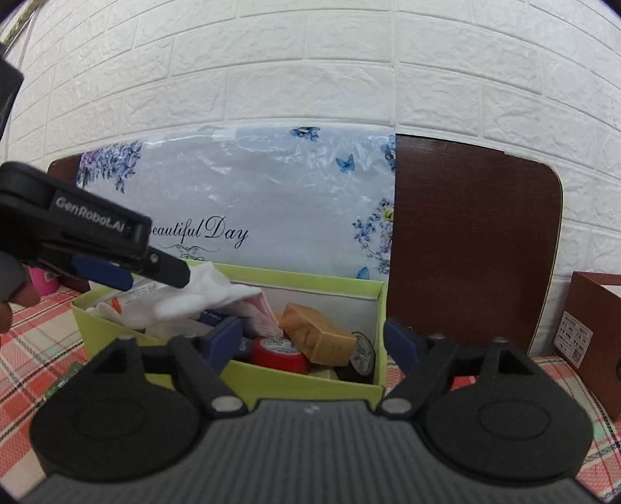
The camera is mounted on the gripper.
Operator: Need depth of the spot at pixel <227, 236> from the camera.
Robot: Its depth is about 12.7 in.
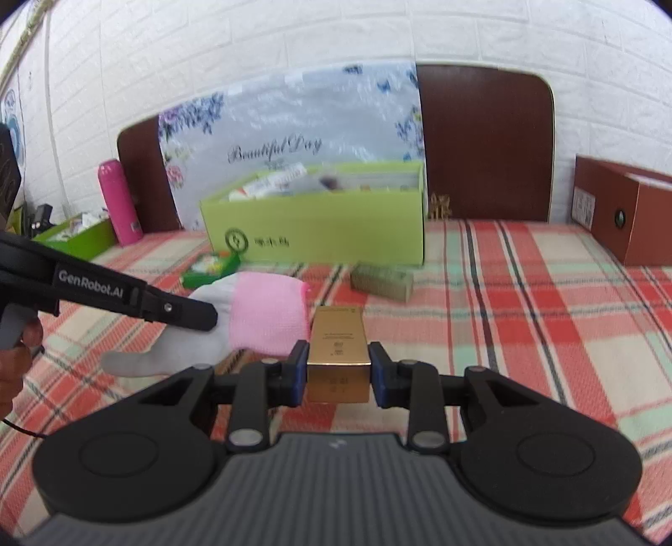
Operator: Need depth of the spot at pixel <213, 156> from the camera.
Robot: Its depth is about 19.9 in.
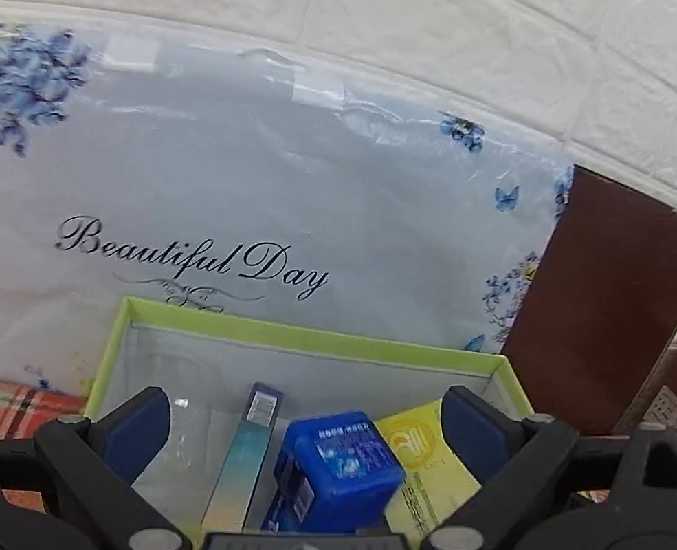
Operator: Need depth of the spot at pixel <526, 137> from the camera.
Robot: Its depth is about 12.9 in.
